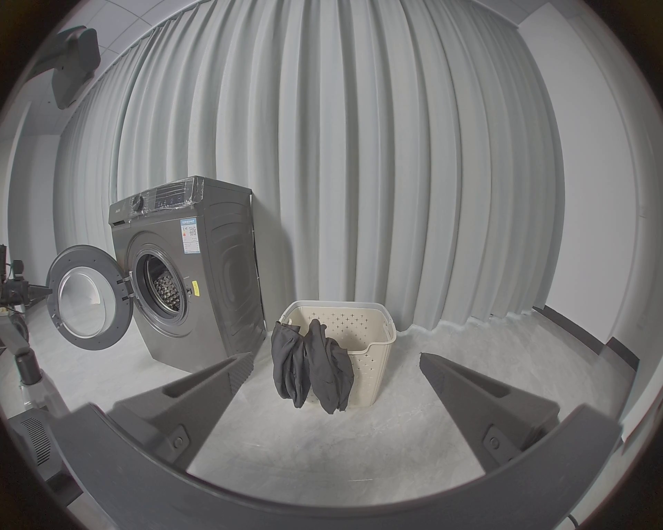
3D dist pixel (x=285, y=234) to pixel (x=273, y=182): 29 centimeters.
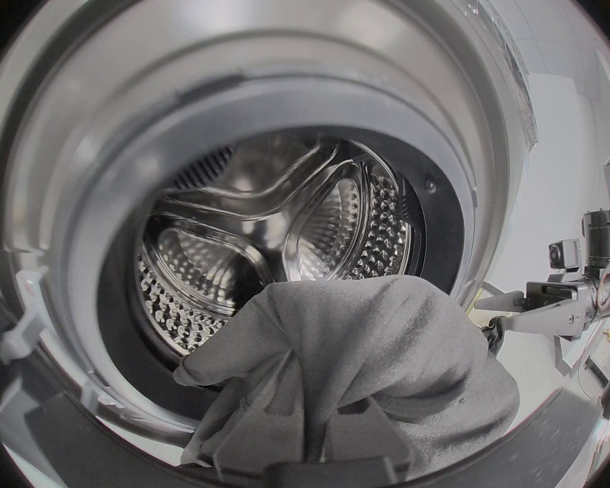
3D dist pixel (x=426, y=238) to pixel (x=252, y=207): 29 centimeters.
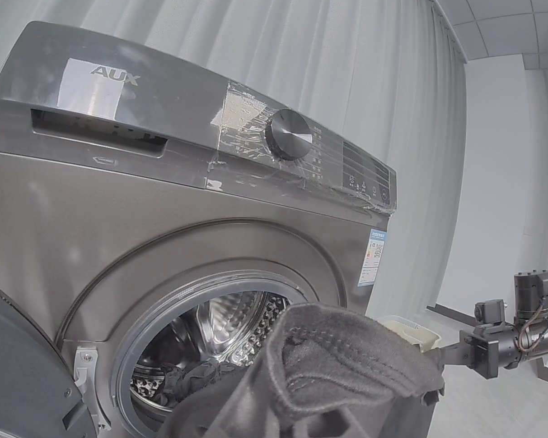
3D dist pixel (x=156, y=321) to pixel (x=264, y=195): 18 centimeters.
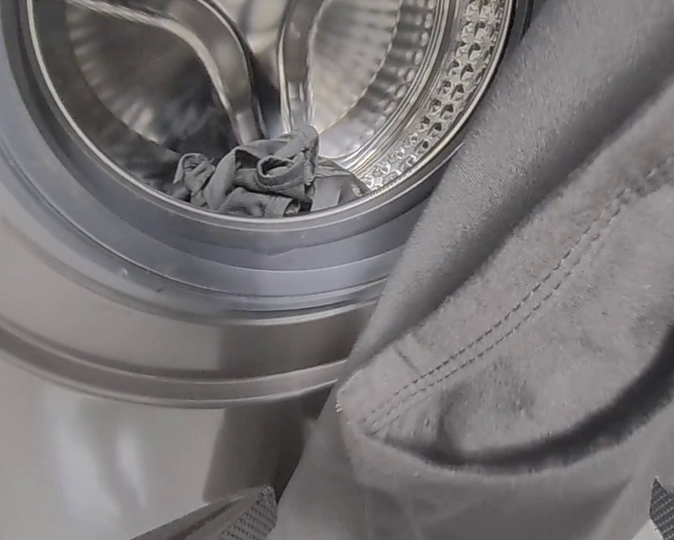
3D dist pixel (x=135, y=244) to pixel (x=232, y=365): 9 centimeters.
